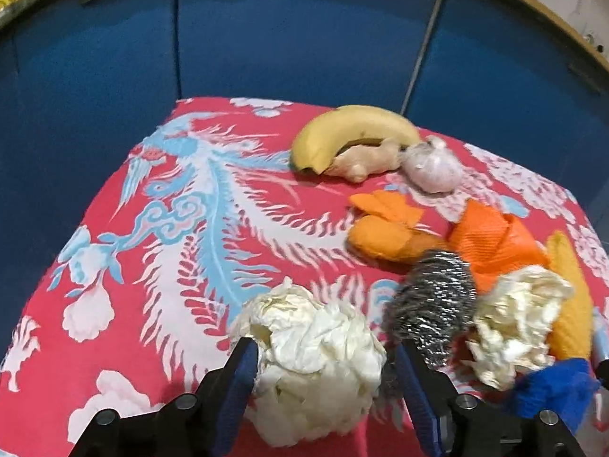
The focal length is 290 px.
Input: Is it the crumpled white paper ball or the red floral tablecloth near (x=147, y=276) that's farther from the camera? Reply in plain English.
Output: For the crumpled white paper ball versus the red floral tablecloth, the deeper object is the red floral tablecloth.
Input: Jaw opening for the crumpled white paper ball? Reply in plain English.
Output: The width of the crumpled white paper ball is 5.2 centimetres.
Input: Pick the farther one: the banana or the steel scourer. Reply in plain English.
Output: Given the banana and the steel scourer, the farther one from the lens is the banana.
